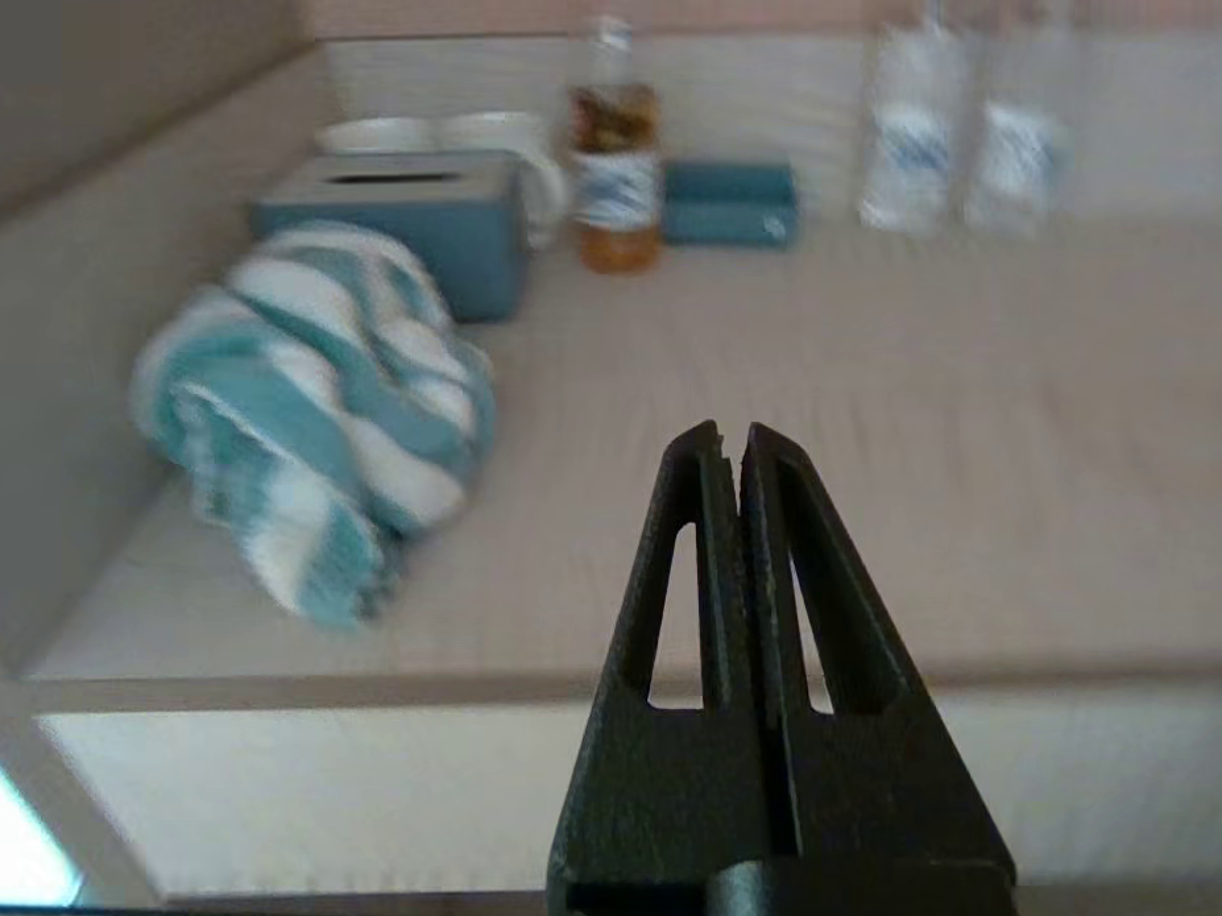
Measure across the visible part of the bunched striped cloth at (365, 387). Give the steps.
Physical size ≈ 16.4 cm
Edges: (208, 520), (451, 316)
Apparent size = sqrt((451 - 208)^2 + (520 - 316)^2) = 317 px
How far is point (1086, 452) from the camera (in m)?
0.470
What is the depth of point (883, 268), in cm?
66.5
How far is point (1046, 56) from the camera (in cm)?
63.7
